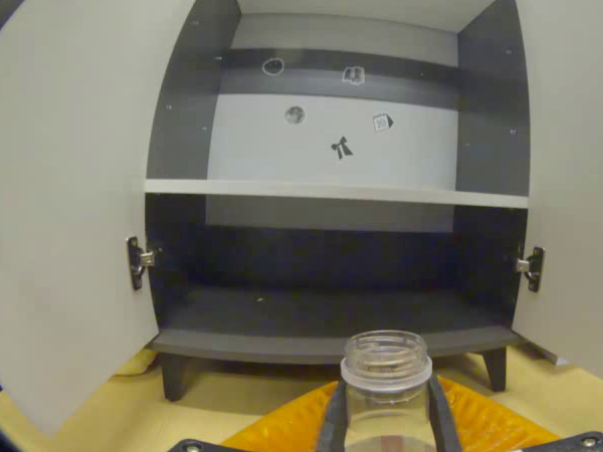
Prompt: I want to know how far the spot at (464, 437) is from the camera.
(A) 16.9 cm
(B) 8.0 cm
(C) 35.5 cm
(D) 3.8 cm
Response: B

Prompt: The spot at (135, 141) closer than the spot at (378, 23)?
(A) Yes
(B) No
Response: A

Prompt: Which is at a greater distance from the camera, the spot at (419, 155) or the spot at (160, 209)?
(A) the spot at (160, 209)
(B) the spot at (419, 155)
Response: B

